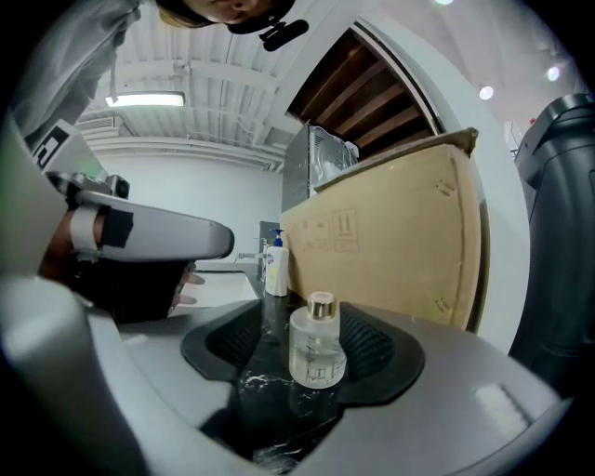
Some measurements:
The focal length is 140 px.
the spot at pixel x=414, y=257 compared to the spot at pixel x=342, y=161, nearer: spot at pixel x=414, y=257
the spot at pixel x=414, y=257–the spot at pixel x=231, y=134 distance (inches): 117
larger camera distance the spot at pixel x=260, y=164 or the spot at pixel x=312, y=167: spot at pixel x=260, y=164
